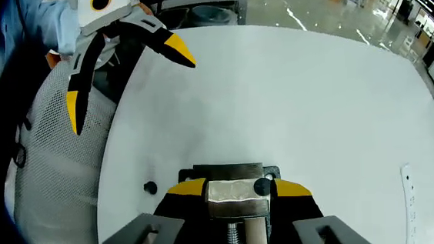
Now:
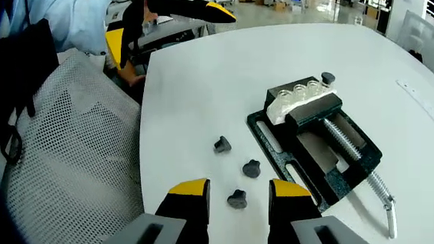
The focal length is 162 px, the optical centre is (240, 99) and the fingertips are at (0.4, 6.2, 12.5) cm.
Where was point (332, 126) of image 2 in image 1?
[233, 234]
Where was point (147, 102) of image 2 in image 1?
[124, 102]
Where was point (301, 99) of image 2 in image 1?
[223, 194]
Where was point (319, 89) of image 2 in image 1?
[249, 192]
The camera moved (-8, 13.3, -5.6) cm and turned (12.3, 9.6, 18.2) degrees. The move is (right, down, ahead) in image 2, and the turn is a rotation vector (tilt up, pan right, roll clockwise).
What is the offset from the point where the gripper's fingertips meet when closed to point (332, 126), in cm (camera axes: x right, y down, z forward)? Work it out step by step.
Same point in image 1: (233, 234)
Lens distortion: too large to triangulate
Depth ~ 15.4 cm
Right of the camera ~ 9.9 cm
Down from the camera ~ 2.9 cm
Offset = (right, down, depth) - fingertips = (9.9, 2.9, 15.4) - (0.4, 6.2, 12.5) = (9.5, -3.3, 2.9) cm
Between the fingers? no
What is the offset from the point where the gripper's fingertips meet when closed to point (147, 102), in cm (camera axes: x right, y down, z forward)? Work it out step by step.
Same point in image 1: (124, 102)
Lens distortion: too large to triangulate
Depth ~ 25.5 cm
Right of the camera ~ -16.4 cm
Down from the camera ~ 0.5 cm
Offset = (right, down, depth) - fingertips = (-16.4, 0.5, 25.5) - (0.4, 6.2, 12.5) = (-16.8, -5.7, 13.0) cm
Between the fingers? no
